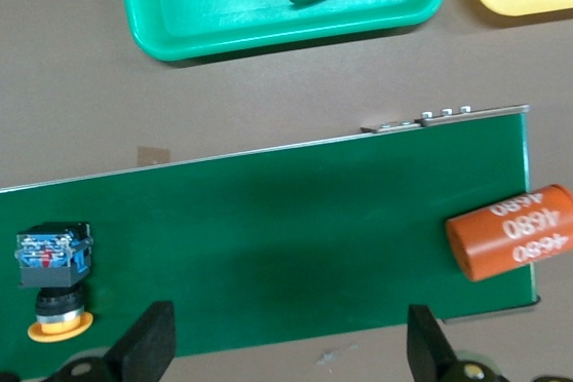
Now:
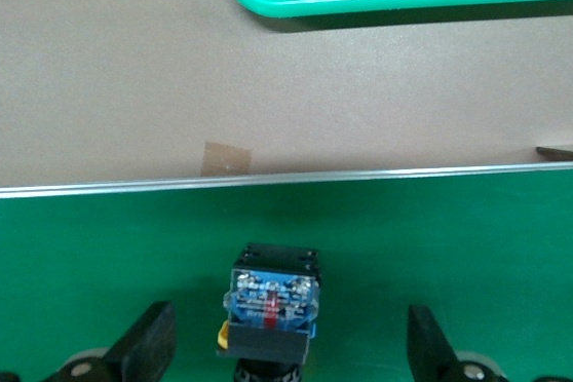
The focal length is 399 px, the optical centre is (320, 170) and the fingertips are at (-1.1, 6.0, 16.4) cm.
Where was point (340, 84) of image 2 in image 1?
[224, 99]
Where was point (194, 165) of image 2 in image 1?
[131, 163]
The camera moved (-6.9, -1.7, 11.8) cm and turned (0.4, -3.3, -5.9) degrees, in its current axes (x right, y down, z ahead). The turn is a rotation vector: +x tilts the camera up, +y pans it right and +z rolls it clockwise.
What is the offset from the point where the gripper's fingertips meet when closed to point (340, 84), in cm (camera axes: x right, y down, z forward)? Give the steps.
In image 1: (224, 99)
Lens distortion: small
Corrected for the turn = (224, 99) rotated by (-0.4, 3.3, 5.9) degrees = (256, 94)
Shift in x = 256 − 340 = -84 px
Pixels from centre = 256 − 320 = -64 px
Depth = (focal length × move right − pixels from centre × move ahead) ÷ shift = (399 × (-6.9) − (-64) × 11.8) ÷ (-84) = (-2753.1 − (-755.2)) ÷ (-84) = -1997.9 ÷ (-84) = 23.8 cm
Right of the camera = (x − centre x) × depth ÷ focal length = (340 − 320) × 23.8 ÷ 399 = 1.2 cm
Down from the camera = (y − centre y) × depth ÷ focal length = (84 − 170) × 23.8 ÷ 399 = -5.1 cm
Offset = (right, down, depth) − fingertips = (1.2, -5.1, 23.8) − (-1.1, 6.0, 16.4) = (2.3, -11.1, 7.4) cm
Is that point where the fingertips would close? no
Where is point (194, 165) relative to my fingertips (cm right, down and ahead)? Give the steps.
In image 1: (131, 163)
Lens distortion: small
Corrected for the turn = (131, 163) rotated by (-0.4, 3.3, 5.9) degrees = (160, 148)
Shift in x = 160 − 194 = -34 px
Pixels from centre = 160 − 320 = -160 px
Depth = (focal length × move right − pixels from centre × move ahead) ÷ shift = (399 × (-6.9) − (-160) × 11.8) ÷ (-34) = (-2753.1 − (-1888)) ÷ (-34) = -865.1 ÷ (-34) = 25.4 cm
Right of the camera = (x − centre x) × depth ÷ focal length = (194 − 320) × 25.4 ÷ 399 = -8.0 cm
Down from the camera = (y − centre y) × depth ÷ focal length = (165 − 170) × 25.4 ÷ 399 = -0.3 cm
Offset = (right, down, depth) − fingertips = (-8.0, -0.3, 25.4) − (-1.1, 6.0, 16.4) = (-6.9, -6.3, 9.0) cm
Is that point where the fingertips would close? no
